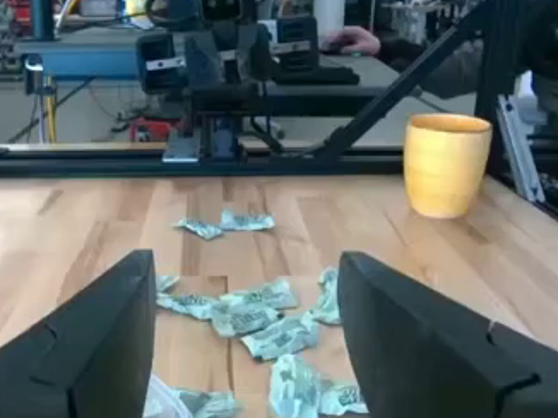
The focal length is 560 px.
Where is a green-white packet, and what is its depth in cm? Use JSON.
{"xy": [293, 377], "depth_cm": 30.3}
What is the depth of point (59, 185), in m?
0.54
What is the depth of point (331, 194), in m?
0.52
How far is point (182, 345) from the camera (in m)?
0.33
